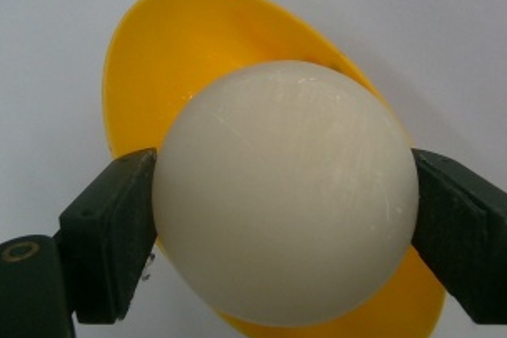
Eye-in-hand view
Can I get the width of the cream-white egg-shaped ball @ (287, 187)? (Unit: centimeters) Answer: Just about 6.3 centimeters.
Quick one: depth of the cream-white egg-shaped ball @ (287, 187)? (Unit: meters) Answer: 0.079 meters.
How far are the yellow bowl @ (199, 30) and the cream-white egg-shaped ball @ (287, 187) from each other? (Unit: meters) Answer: About 0.072 meters, straight-line.
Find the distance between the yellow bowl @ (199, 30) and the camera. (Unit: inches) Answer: Estimated at 4.9 inches.
